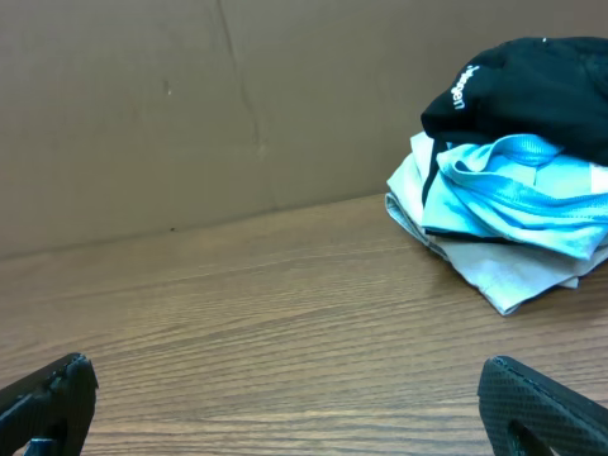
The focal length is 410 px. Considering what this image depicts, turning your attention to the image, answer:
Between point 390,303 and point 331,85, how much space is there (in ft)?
1.003

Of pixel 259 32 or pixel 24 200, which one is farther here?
pixel 24 200

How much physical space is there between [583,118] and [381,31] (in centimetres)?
28.2

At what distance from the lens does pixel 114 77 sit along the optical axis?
0.545m

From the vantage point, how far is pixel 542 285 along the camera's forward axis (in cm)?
34.4

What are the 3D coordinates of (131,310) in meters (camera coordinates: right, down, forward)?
(-0.208, 0.100, 0.484)

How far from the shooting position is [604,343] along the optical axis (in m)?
0.305

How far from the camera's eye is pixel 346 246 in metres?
0.510

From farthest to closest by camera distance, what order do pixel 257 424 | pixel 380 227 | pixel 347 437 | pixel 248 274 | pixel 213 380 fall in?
pixel 380 227 → pixel 248 274 → pixel 213 380 → pixel 257 424 → pixel 347 437

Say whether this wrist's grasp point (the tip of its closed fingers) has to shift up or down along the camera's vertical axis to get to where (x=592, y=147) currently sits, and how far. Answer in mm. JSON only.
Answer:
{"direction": "up", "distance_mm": 95}

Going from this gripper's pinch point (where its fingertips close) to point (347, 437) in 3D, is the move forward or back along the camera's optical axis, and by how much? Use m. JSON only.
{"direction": "forward", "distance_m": 0.186}

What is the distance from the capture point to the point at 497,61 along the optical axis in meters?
0.387

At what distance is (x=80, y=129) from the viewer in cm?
58.8

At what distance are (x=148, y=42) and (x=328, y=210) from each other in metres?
0.333

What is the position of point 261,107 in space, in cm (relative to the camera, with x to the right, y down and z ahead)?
(-5.9, -16.7, 56.4)

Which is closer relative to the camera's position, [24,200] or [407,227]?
[407,227]

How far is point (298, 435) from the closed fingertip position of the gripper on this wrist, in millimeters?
226

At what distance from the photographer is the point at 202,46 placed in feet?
1.713

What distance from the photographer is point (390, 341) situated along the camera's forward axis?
352 mm

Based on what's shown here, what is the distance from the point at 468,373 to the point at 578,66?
259mm

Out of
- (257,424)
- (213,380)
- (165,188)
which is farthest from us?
(165,188)

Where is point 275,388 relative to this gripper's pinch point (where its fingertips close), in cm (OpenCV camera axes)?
(-1.9, 9.6, 23.8)

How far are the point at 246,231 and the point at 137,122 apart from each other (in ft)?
0.728

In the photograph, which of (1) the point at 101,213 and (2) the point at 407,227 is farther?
(1) the point at 101,213

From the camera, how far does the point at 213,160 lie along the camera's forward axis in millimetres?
609

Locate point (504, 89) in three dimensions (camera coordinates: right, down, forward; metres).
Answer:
(0.164, -0.114, 0.341)

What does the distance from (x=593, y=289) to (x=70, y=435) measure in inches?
15.79
